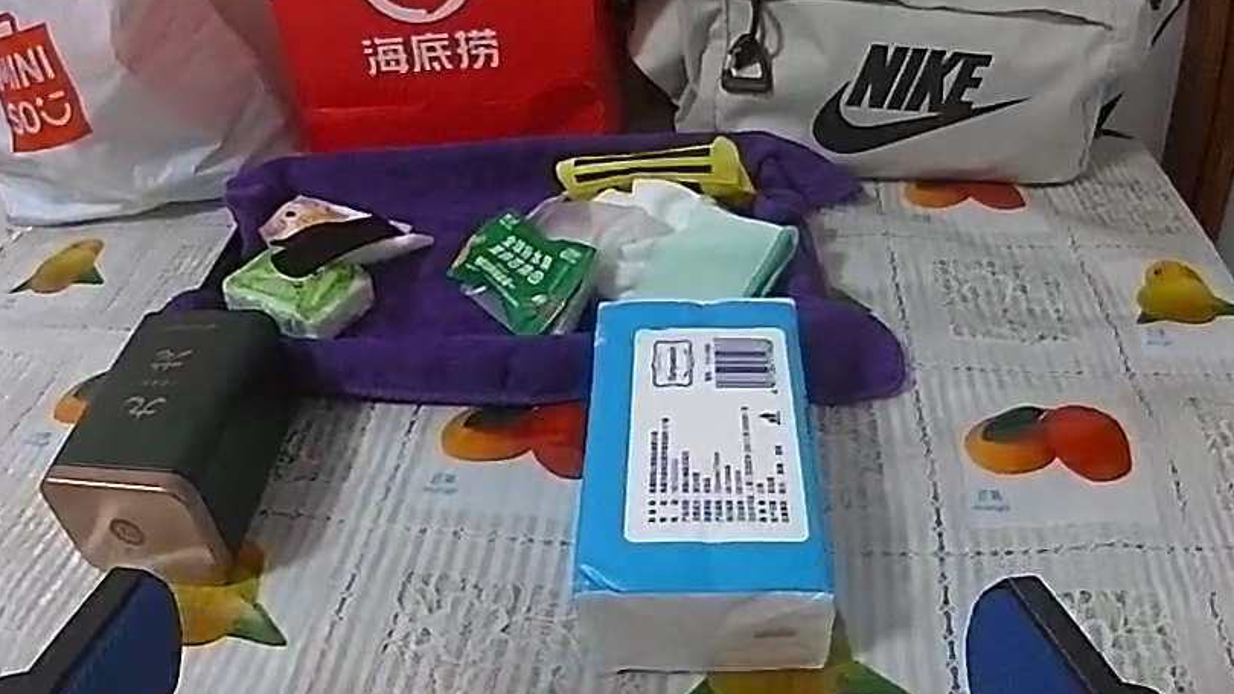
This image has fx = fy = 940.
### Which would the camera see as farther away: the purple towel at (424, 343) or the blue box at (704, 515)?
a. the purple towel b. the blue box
a. the purple towel

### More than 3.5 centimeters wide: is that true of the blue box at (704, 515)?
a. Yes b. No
a. Yes

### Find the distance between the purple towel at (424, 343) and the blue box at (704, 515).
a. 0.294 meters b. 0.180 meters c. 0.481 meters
b. 0.180 meters

